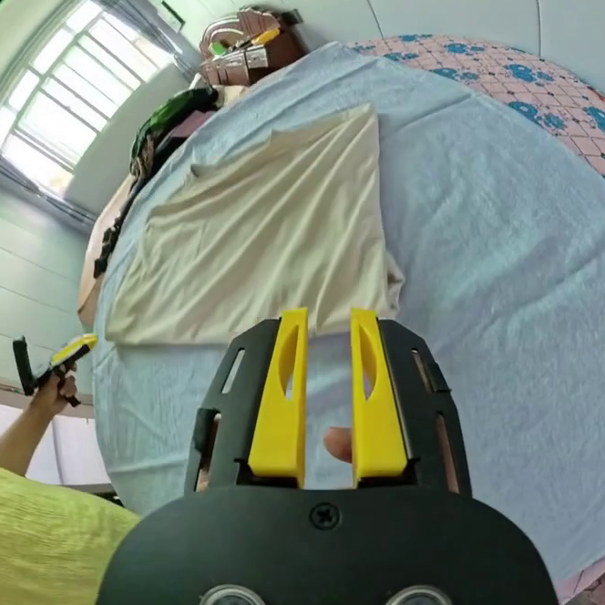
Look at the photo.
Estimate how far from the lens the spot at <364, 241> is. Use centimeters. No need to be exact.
Approximately 32 centimeters.
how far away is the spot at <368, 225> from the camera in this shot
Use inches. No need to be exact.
Approximately 13 inches.
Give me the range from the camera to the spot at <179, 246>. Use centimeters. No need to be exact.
Approximately 57 centimeters.
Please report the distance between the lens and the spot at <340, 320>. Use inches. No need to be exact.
Approximately 12 inches.
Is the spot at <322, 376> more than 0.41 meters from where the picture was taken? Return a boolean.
False
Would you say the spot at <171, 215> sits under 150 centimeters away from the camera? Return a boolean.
True
